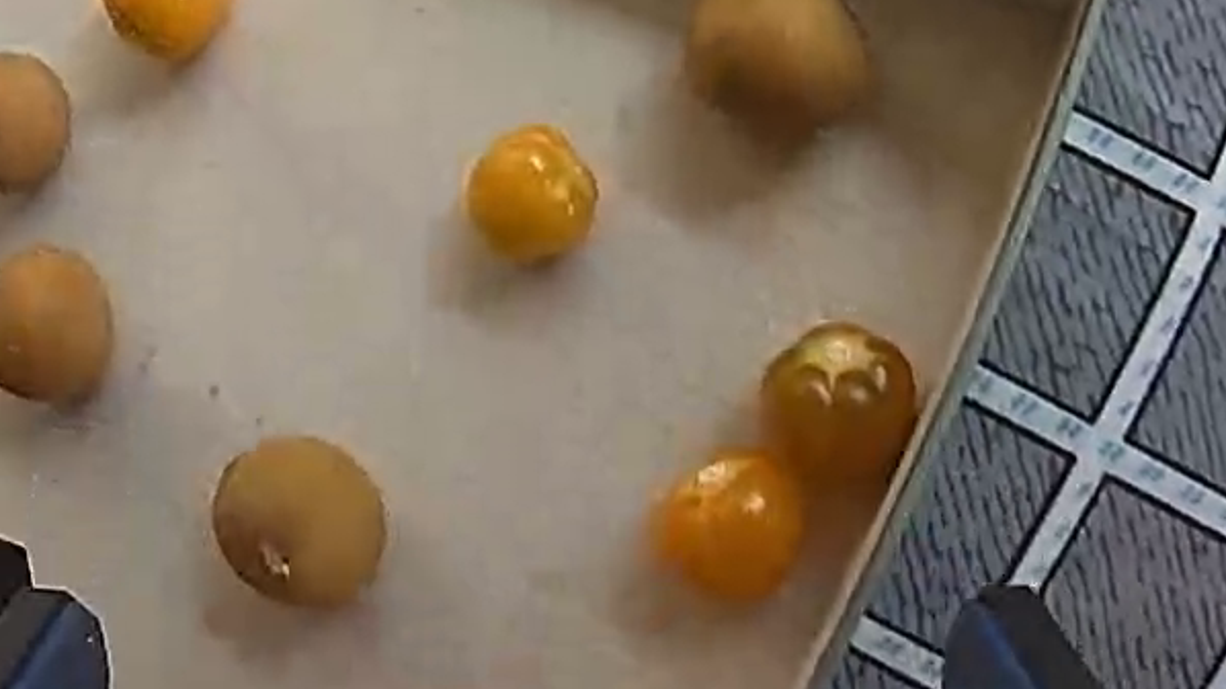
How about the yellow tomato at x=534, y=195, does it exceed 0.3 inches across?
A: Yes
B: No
A
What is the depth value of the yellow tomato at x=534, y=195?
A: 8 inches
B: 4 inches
A
